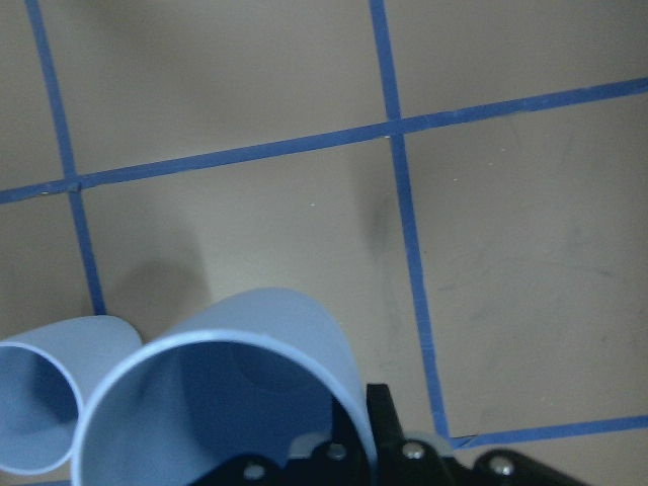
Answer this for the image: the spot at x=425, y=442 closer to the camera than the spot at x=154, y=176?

yep

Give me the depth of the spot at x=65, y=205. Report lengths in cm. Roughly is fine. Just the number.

35

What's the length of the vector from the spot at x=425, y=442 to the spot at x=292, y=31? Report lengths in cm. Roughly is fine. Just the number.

29

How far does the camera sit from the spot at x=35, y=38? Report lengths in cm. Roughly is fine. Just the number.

34

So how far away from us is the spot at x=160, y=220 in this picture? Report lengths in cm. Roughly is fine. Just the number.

35

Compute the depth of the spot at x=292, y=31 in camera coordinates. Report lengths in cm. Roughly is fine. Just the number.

32

